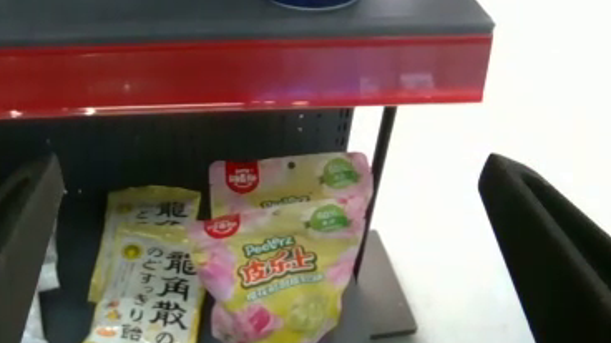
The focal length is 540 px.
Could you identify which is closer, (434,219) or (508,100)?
(434,219)

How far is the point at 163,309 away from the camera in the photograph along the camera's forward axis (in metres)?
0.638

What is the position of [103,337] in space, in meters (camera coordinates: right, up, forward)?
(-0.233, -0.192, 0.601)

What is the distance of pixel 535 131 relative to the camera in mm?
1948

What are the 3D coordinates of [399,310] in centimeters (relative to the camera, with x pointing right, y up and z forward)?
(22.0, -33.8, 136.4)

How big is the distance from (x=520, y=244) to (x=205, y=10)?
26.2 centimetres

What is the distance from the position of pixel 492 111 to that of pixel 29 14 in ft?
6.121

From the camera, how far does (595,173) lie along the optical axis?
1.839m

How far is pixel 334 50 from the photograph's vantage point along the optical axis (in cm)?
32.7

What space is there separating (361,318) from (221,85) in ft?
1.519

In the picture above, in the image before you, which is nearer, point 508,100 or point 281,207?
point 281,207

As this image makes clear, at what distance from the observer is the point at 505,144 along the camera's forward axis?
188.4 cm

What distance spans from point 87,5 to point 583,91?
6.960 ft

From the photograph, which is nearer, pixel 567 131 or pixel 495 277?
pixel 495 277

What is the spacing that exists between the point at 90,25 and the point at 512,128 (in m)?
1.829

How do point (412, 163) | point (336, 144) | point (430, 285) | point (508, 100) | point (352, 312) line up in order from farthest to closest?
point (508, 100) > point (412, 163) > point (430, 285) > point (336, 144) > point (352, 312)

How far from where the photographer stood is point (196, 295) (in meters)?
0.662

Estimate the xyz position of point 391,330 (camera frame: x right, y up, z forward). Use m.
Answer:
(0.196, -0.378, 1.328)

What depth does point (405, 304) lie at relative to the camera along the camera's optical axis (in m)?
1.379

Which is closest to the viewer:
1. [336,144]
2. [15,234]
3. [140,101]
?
[15,234]

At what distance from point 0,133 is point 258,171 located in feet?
1.350

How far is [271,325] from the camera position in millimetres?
599

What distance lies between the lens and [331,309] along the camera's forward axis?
0.632 m
